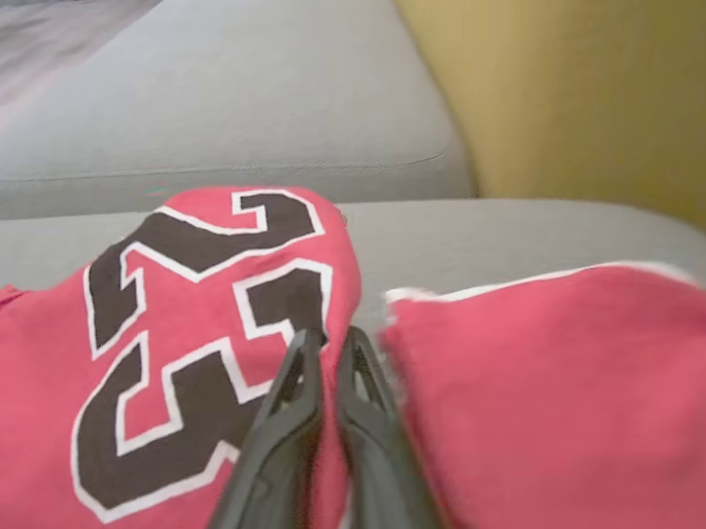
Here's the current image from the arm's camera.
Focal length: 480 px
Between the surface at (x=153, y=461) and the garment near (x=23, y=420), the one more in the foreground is the surface at (x=153, y=461).
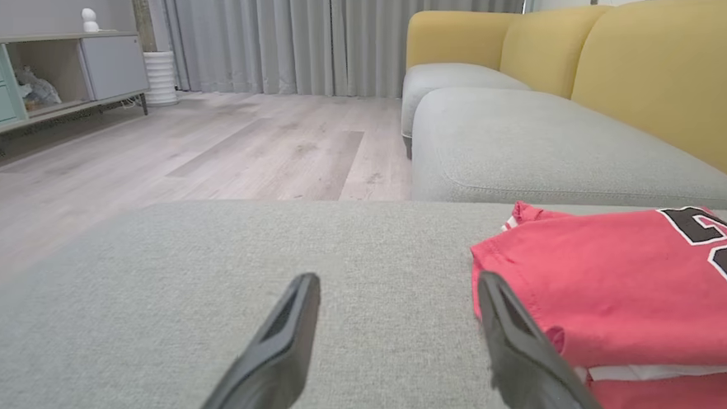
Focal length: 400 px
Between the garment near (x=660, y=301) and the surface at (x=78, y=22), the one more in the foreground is the garment near (x=660, y=301).
